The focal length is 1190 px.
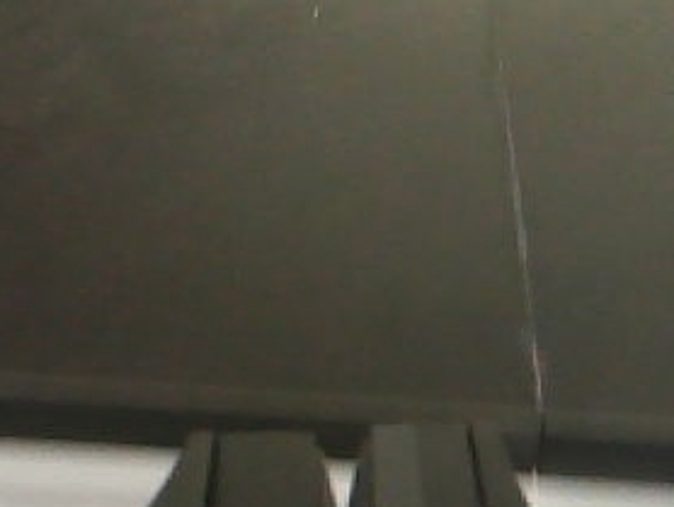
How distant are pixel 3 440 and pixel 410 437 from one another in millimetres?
292

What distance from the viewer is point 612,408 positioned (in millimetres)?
368

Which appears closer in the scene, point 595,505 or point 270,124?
point 595,505

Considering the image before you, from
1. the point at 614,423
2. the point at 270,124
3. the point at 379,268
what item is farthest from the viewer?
the point at 270,124

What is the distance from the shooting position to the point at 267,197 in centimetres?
46.3

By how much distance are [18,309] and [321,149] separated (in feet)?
0.49

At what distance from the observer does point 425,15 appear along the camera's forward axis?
61.5 centimetres

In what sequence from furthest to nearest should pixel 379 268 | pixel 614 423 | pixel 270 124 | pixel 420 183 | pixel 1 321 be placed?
pixel 270 124 → pixel 420 183 → pixel 379 268 → pixel 1 321 → pixel 614 423

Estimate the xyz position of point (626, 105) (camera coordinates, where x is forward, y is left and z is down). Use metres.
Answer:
(0.535, -0.130, -0.066)

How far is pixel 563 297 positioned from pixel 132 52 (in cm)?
26.0

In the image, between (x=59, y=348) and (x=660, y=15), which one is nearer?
(x=59, y=348)

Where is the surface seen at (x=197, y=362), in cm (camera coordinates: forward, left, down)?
(38.1, 4.4, 3.5)

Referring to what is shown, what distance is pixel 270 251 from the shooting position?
432mm

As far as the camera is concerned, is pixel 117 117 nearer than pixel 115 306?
No

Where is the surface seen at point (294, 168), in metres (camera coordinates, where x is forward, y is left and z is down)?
(0.481, 0.017, -0.034)

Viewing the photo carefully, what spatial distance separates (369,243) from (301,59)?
0.16 meters

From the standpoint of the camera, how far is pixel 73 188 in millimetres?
465

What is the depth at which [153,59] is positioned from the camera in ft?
1.84

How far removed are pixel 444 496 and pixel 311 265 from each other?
0.33 m

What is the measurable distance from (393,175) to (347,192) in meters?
0.02

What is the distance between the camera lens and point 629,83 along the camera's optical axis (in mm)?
554

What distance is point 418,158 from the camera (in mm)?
491

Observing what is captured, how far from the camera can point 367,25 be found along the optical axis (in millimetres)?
601
